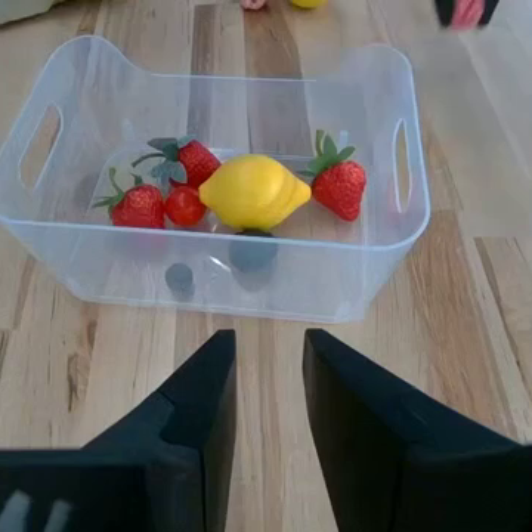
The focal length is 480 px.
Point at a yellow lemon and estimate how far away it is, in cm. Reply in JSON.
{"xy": [254, 189], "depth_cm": 26.7}
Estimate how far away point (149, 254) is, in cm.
22.1
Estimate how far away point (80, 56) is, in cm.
29.1
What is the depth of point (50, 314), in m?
0.271
